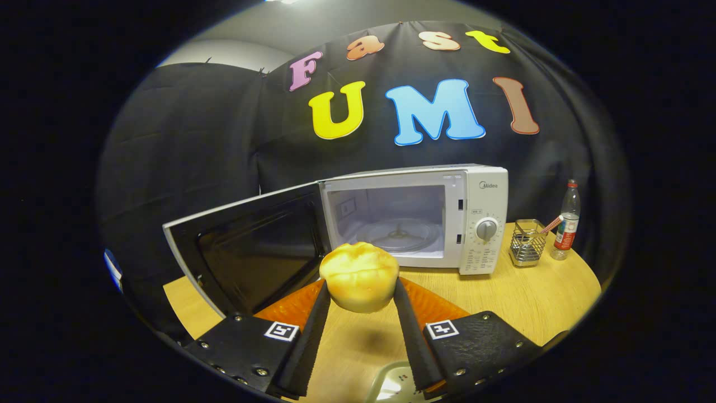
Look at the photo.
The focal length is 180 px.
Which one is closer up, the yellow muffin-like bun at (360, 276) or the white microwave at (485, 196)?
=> yellow muffin-like bun
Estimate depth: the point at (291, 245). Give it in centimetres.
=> 32.9
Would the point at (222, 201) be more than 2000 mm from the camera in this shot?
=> No
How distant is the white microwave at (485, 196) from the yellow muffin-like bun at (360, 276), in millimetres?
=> 262
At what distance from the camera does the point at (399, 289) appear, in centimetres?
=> 12.0
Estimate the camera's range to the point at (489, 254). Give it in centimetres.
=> 28.1
